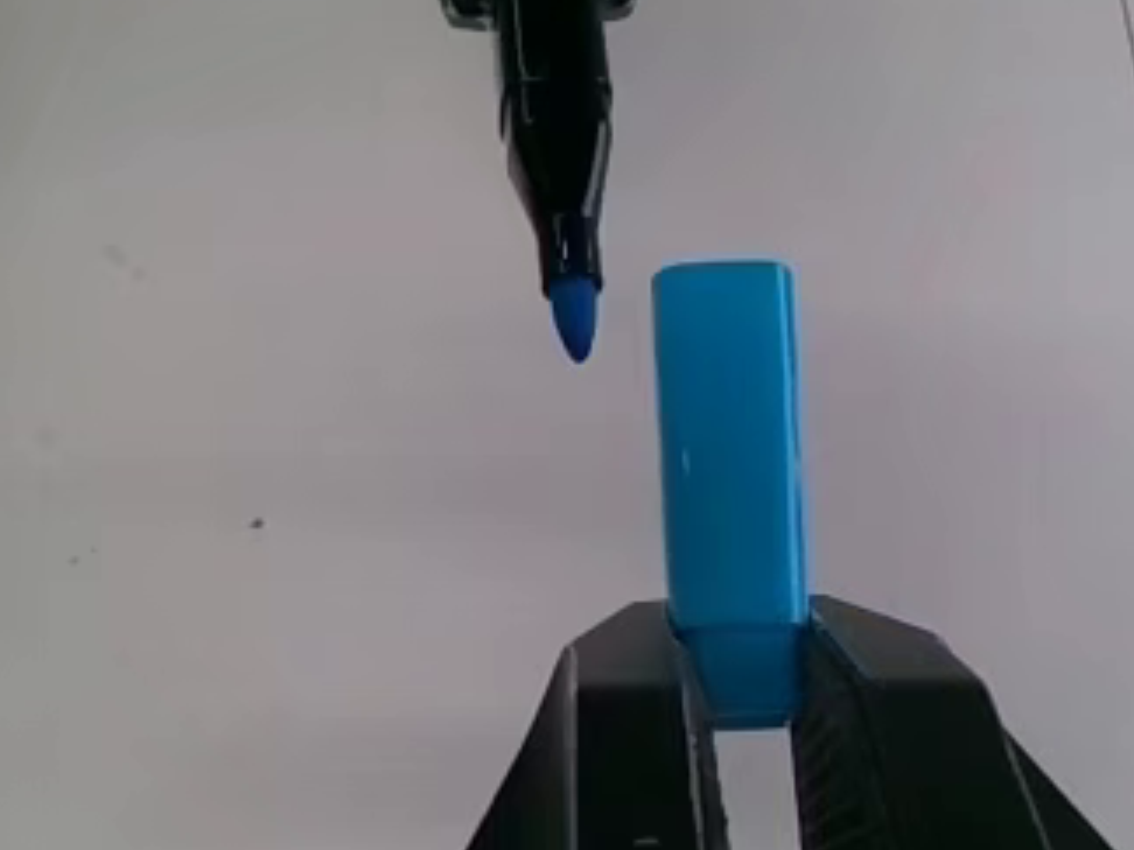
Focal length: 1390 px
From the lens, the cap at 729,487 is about 9.9 cm away.
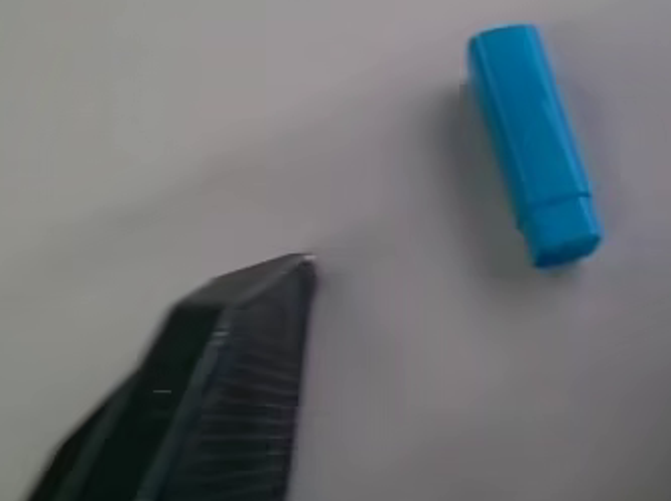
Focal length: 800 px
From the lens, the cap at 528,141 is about 10.7 cm away.
